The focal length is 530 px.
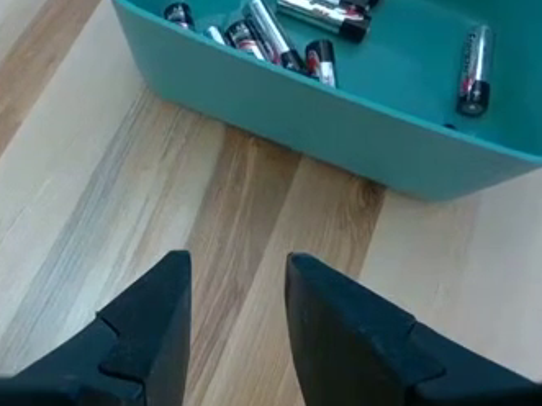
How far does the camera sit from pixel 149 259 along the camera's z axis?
0.23m

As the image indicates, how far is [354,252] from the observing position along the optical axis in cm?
25.0

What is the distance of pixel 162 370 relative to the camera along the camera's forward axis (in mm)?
69

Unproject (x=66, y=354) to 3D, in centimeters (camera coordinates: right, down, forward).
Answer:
(-2.5, 1.9, 6.3)

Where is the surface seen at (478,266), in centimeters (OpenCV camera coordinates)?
(9.3, 2.9, 25.9)

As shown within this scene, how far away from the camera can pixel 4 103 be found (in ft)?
0.80

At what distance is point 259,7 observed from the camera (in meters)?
0.27

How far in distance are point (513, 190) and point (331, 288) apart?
8.57 inches

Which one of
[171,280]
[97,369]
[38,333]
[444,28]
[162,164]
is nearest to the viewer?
[97,369]

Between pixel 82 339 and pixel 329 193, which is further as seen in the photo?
pixel 329 193

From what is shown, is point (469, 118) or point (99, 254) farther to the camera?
point (469, 118)

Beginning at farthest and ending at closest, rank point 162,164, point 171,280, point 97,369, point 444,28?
1. point 444,28
2. point 162,164
3. point 171,280
4. point 97,369

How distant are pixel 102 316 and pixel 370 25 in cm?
25.5

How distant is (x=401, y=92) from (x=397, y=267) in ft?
0.30

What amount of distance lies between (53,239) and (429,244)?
0.17 meters

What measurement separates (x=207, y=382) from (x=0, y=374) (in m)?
0.09

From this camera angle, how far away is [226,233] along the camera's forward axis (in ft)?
0.80

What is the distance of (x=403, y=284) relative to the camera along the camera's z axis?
0.818 feet

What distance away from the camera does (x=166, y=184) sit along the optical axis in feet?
0.80

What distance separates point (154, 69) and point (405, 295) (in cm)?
14.9

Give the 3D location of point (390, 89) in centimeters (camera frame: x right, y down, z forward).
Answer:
(5.9, -5.8, 27.9)

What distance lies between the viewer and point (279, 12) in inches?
11.22

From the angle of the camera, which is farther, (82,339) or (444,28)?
(444,28)
